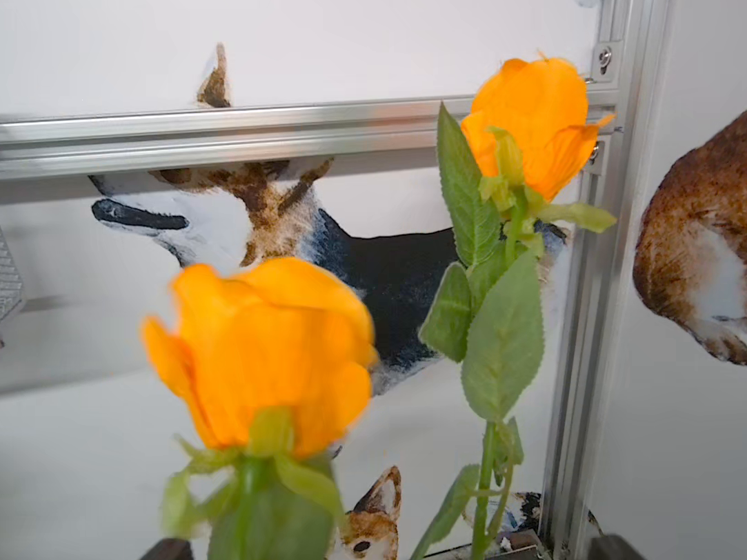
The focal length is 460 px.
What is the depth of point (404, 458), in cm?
47.1
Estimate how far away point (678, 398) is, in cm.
36.2
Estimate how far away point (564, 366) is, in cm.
45.6
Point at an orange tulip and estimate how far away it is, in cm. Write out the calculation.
Pixel: (528, 101)
Edges: (487, 81), (580, 169)
Size in pixels = sqrt((580 - 487)**2 + (169 - 81)**2) = 128 px
Real size ~ 5.3 cm
Distance from the camera = focal length * real size / size in pixels = 460 * 5.3 / 128 = 19.0 cm
